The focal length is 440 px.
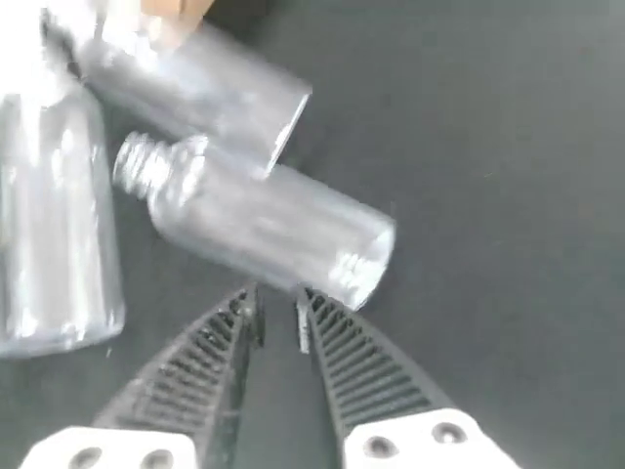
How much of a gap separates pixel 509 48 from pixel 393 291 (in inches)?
7.22

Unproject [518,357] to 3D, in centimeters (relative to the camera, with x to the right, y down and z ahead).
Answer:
(10.1, 6.2, 21.5)

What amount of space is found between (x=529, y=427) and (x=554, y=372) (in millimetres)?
31

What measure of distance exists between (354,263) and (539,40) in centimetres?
22.8

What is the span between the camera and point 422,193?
0.749 feet

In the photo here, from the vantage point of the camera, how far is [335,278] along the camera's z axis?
0.549 ft

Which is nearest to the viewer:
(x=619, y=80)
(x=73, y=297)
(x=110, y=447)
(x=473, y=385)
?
(x=110, y=447)

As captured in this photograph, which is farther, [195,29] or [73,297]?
[195,29]

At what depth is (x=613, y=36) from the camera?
1.048 ft

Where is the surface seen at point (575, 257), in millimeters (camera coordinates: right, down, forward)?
(147, 16, 245)

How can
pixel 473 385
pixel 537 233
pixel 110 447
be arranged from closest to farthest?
pixel 110 447, pixel 473 385, pixel 537 233

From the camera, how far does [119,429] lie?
7.9 centimetres

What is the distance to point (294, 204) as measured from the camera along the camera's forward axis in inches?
6.70

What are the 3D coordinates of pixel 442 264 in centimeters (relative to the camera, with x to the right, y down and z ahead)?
(6.7, 1.7, 21.9)

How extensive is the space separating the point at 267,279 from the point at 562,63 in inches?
9.94

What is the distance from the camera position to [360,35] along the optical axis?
0.814 feet

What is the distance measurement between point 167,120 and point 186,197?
40 mm

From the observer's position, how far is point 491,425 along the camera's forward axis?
20.0 cm

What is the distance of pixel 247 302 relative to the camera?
0.12m

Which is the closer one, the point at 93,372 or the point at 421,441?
the point at 421,441

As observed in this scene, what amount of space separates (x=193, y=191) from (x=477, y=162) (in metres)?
0.16

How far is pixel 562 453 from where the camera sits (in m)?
0.21

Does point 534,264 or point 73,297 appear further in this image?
point 534,264
